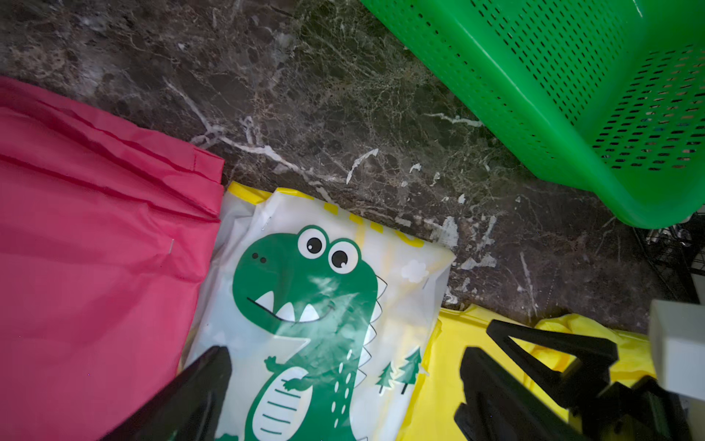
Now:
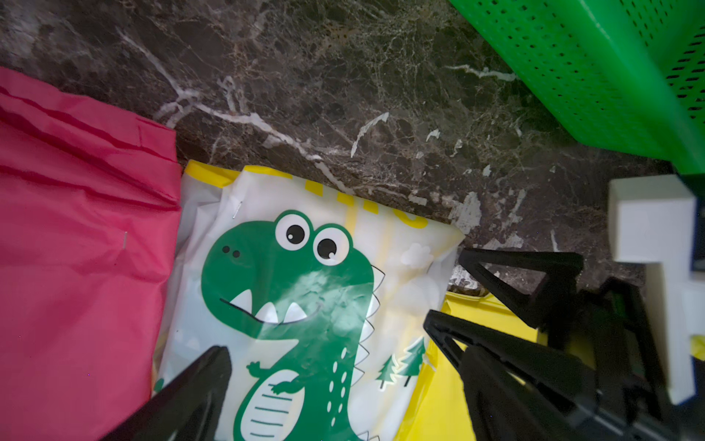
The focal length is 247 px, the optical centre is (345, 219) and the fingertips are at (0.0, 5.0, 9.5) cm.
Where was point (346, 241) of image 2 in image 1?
[356, 254]
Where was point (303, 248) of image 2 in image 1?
[319, 257]
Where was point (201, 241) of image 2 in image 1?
[235, 248]
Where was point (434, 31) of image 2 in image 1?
[415, 87]
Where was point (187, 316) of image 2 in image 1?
[218, 312]
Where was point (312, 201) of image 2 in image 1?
[329, 219]
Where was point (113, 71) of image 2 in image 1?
[156, 110]
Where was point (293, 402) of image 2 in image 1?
[301, 400]
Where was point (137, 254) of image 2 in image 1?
[180, 258]
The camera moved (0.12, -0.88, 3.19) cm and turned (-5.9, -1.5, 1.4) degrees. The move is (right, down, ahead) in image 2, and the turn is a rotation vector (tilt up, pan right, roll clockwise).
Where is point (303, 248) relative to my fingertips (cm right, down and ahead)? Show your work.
Same point in image 1: (319, 257)
Lens distortion: small, but non-square pixels can throw off triangulation
Estimated depth ≈ 16.1 cm
Right of the camera = (x − centre x) × depth ÷ focal length = (303 − 345) × 16.1 ÷ 247 = -2.7 cm
Down from the camera = (y − centre y) × depth ÷ focal length = (248 − 219) × 16.1 ÷ 247 = 1.9 cm
Offset = (right, down, depth) − fingertips = (-2.7, 1.9, 16.1) − (0.0, 5.0, 9.5) = (-2.7, -3.1, 6.6) cm
Would closing now pinch that exact spot? no
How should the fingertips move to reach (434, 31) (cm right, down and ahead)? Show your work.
Same point in image 1: (415, 87)
Lens distortion: small
Corrected for the turn = (415, 87) rotated by (5.9, 1.5, -1.4) degrees = (423, 49)
Disparity in y = 49 − 31 = 18 px
Pixels from centre = 49 − 219 = -170 px
Depth = (focal length × move down − pixels from centre × move ahead) ÷ disparity = (247 × (-0.88) − (-170) × 3.19) ÷ 18 = (-217.36 − (-542.3)) ÷ 18 = 324.94 ÷ 18 = 18.1 cm
Right of the camera ≈ 6.5 cm
Down from the camera ≈ -12.9 cm
Offset = (right, down, depth) − fingertips = (6.5, -12.9, 18.1) − (0.0, 5.0, 9.5) = (6.5, -17.9, 8.6) cm
Would closing now pinch that exact spot? no
